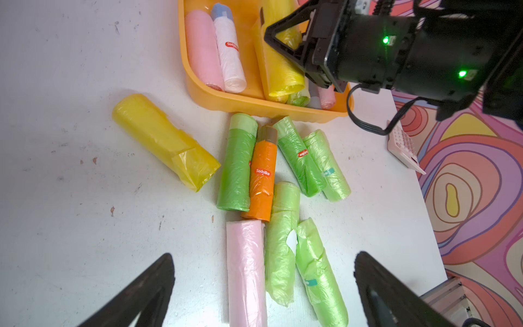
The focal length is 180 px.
tool tip to the pink roll seen at [246, 267] (cm) = 16.1
the pale green roll seen at [322, 288] from gripper fingertips (cm) = 24.6
